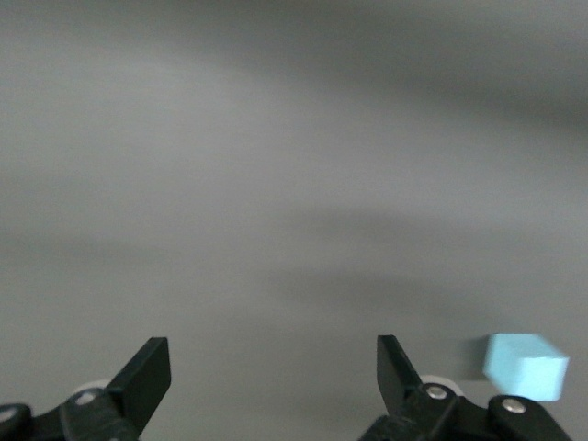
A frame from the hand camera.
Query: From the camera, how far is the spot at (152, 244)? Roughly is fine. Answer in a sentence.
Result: Relative to the camera, the spot at (152, 244) sits at a depth of 45 cm.
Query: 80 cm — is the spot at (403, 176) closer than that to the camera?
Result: yep
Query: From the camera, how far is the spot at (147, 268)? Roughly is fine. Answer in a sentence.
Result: The spot at (147, 268) lies at roughly 45 cm from the camera.
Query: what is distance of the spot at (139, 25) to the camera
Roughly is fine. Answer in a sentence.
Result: Seen from the camera, the spot at (139, 25) lies at a depth of 39 cm.
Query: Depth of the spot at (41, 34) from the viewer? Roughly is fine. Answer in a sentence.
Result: Along the camera's viewing axis, the spot at (41, 34) is 39 cm out.
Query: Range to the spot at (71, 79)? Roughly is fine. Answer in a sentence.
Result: In camera coordinates, the spot at (71, 79) has a depth of 40 cm.
